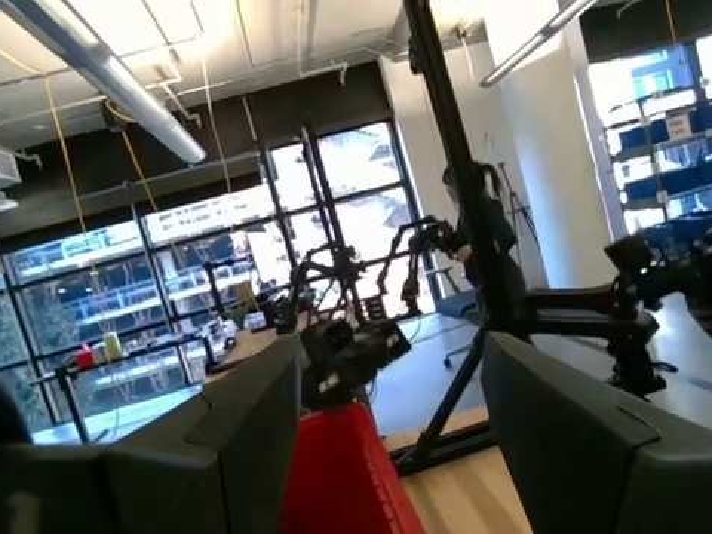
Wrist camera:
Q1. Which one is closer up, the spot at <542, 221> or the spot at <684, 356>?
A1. the spot at <684, 356>

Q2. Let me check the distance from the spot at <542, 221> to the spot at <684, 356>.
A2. 2.19 m

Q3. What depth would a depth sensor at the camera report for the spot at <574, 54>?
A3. 4.53 m

